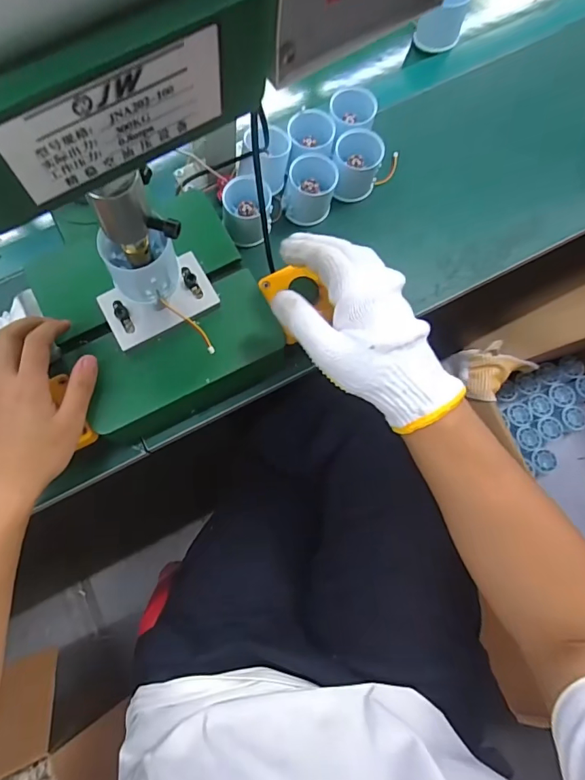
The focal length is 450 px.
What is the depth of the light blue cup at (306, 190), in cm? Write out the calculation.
Endpoints: (319, 153), (300, 227)
Physical span ≈ 8.3 cm
Apparent span = sqrt((319 - 300)^2 + (227 - 153)^2) = 76 px
Distance = focal length * physical span / apparent span = 450 * 8.3 / 76 = 49.1 cm
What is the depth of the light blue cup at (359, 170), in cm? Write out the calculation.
Endpoints: (358, 128), (358, 202)
Physical span ≈ 8.2 cm
Apparent span = 202 - 128 = 74 px
Distance = focal length * physical span / apparent span = 450 * 8.2 / 74 = 49.9 cm
